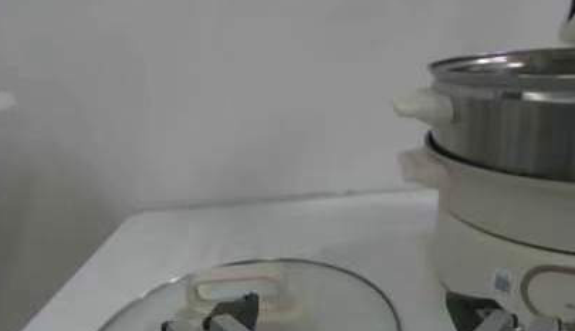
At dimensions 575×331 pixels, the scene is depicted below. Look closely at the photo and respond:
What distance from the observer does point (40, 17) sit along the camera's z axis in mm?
712

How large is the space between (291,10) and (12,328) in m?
0.737

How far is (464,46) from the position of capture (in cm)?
69.2

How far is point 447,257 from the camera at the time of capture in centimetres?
42.8

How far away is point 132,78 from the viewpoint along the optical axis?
73.0 centimetres

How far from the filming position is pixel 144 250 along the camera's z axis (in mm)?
633

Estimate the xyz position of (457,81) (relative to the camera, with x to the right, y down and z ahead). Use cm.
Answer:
(13.6, -6.7, 36.4)

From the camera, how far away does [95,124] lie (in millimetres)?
751

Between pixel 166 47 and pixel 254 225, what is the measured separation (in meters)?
0.292

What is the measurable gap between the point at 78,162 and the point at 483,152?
0.638m

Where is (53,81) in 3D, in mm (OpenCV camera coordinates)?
(-348, -124, 737)

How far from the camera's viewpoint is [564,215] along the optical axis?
1.038ft

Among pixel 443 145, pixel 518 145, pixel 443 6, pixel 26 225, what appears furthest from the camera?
pixel 26 225

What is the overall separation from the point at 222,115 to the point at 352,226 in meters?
0.268

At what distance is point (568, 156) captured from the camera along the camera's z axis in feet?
0.990

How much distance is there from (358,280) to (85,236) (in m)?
0.518

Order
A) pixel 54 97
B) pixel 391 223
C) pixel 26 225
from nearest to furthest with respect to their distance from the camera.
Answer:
pixel 391 223
pixel 54 97
pixel 26 225

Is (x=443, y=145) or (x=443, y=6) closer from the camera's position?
(x=443, y=145)

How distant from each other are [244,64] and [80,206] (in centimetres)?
35.8

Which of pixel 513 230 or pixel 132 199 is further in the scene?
pixel 132 199

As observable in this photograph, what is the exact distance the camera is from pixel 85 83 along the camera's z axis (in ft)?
2.411

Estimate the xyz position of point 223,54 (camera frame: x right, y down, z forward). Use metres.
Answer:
(-0.093, -0.163, 0.714)
